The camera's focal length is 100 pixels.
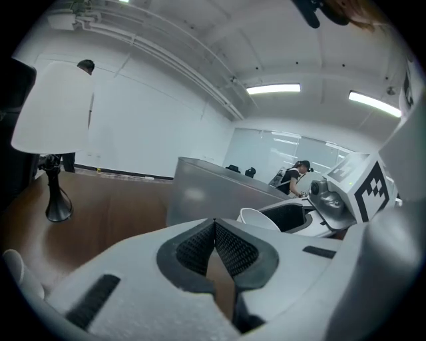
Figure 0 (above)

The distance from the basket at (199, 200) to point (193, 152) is 9.3 feet.
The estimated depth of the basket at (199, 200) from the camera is 0.8 feet.
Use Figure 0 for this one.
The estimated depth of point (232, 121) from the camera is 11.9 feet.
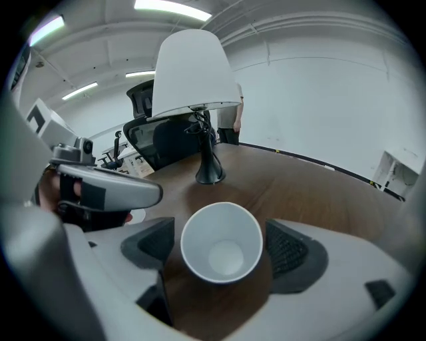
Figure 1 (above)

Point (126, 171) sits 6.9 feet from the camera.
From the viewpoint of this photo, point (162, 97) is 0.5 feet away.
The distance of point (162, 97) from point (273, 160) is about 1.3 feet.
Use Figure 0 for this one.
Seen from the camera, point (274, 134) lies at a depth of 8.4 feet.
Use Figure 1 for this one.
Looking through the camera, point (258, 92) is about 6.1 feet away.
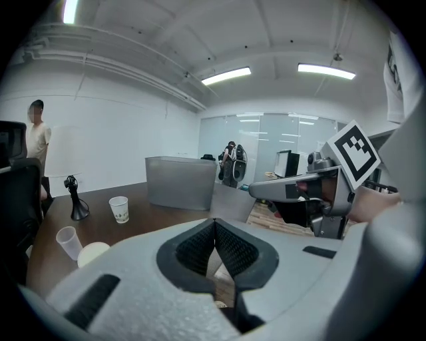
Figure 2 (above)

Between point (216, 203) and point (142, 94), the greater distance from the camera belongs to point (142, 94).
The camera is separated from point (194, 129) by 12.0 feet.
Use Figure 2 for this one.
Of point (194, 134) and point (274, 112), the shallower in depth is point (274, 112).
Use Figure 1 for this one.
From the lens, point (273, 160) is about 1.2 feet away.
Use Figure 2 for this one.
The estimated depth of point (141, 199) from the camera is 1.6 feet.
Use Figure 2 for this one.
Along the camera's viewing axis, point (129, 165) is 6.9 feet out.
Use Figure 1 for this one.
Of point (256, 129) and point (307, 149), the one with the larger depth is point (256, 129).
